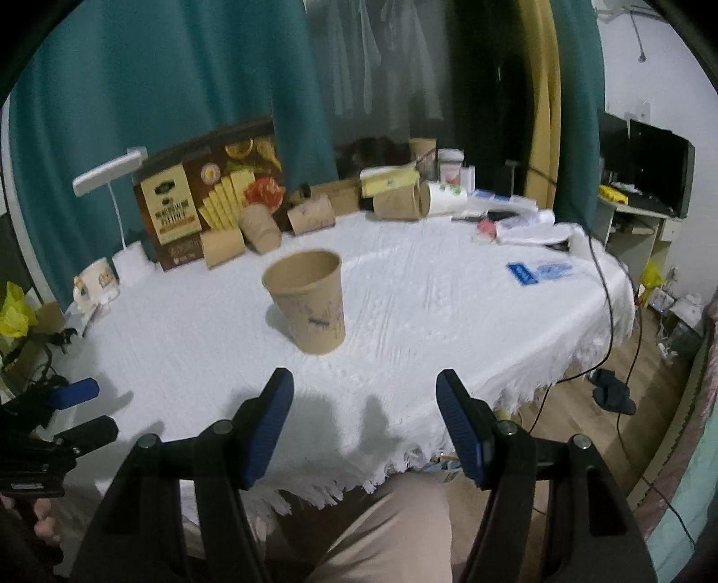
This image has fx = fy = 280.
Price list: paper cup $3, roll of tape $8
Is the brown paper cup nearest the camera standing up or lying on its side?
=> Standing upright
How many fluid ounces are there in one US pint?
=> 16 fluid ounces
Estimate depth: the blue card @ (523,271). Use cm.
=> 33.4 cm
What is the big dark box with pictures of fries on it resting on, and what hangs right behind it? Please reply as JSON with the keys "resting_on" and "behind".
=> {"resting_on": "table with a white cloth", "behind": "teal curtain"}
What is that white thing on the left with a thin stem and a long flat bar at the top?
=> It is a desk lamp.
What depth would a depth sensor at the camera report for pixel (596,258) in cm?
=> 32.1 cm
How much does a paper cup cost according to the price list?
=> $3
